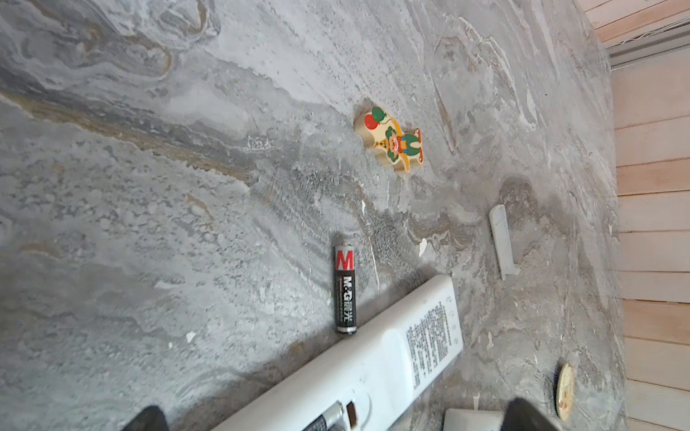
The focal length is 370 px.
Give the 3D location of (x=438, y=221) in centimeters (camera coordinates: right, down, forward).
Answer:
(6.6, 0.4, 27.0)

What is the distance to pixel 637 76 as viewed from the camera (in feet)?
2.448

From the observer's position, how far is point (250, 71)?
16.8 cm

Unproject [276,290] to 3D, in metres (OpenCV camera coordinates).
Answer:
(-0.032, 0.032, 0.172)

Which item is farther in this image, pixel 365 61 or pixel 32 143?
pixel 365 61

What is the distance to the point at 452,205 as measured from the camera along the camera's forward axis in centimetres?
28.4

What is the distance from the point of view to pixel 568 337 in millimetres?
454

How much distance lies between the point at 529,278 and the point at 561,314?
102mm

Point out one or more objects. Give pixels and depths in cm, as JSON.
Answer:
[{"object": "remote", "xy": [331, 374], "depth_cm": 16.8}]

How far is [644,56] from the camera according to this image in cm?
73.0

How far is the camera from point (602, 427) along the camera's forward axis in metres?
0.541

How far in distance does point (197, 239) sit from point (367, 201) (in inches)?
4.05

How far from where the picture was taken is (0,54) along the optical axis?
0.355 feet

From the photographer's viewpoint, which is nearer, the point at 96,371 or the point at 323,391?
the point at 96,371

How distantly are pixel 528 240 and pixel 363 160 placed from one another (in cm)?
24.6

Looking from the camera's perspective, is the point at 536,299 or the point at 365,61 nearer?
the point at 365,61

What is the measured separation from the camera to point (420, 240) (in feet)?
0.834

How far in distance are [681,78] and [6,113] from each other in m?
0.954
